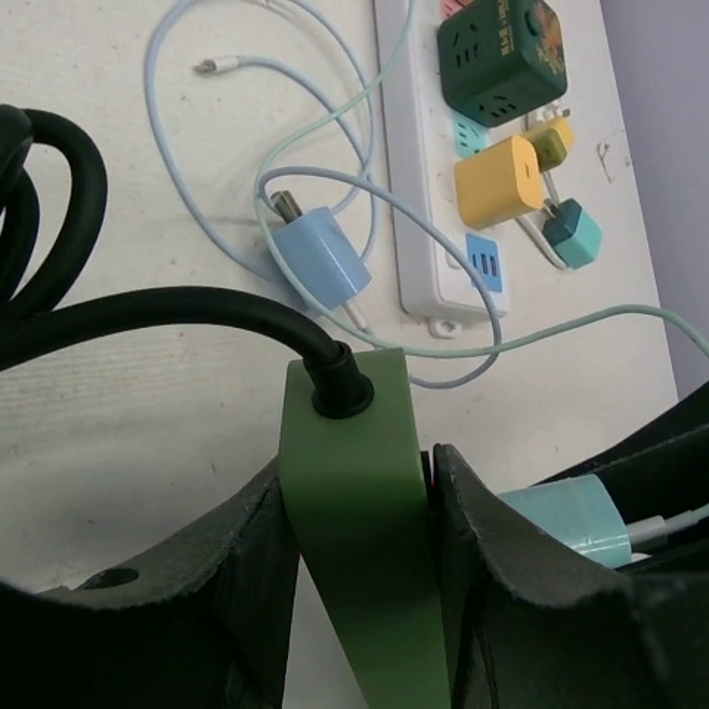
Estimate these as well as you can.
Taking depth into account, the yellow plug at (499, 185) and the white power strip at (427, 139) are five centimetres apart.
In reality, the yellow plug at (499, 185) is five centimetres wide.
